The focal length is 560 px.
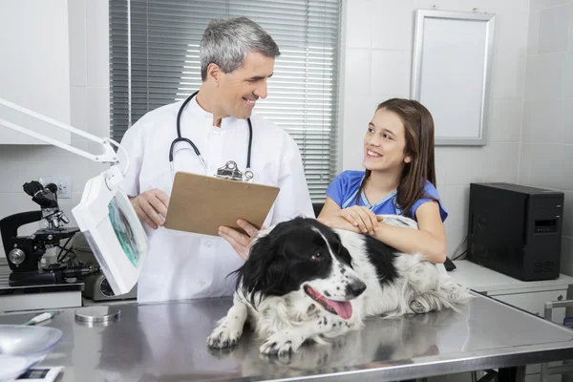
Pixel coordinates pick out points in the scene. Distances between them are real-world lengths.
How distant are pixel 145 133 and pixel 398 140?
0.81 metres

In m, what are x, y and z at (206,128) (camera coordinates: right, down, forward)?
(-0.26, -0.20, 1.81)

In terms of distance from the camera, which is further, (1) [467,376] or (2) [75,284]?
(1) [467,376]

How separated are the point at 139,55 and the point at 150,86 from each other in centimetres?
17

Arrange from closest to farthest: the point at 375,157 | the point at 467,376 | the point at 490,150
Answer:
the point at 375,157, the point at 467,376, the point at 490,150

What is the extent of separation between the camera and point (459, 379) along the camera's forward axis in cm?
293

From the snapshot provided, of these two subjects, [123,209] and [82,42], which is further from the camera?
[82,42]

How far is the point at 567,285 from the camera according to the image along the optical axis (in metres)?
2.91

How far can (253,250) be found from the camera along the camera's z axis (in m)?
1.33

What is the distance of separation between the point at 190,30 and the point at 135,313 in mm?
1934

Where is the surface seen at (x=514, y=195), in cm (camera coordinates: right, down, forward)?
(118, 2, 289)

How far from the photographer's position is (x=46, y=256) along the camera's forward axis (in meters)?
2.46

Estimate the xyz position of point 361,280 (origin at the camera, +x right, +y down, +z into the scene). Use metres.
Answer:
(0.17, 0.20, 1.28)

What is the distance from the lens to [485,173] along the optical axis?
3.43 meters

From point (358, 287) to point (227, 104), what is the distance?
2.56 ft

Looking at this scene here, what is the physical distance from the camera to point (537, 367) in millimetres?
2834

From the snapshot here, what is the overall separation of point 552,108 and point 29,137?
275 cm

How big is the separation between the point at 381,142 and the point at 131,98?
167 cm

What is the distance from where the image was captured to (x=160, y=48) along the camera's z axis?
9.77ft

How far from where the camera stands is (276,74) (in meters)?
3.19

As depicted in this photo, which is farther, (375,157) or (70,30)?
(70,30)

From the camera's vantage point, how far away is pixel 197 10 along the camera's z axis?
3.01m

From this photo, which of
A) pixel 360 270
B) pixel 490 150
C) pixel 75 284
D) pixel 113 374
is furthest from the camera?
pixel 490 150
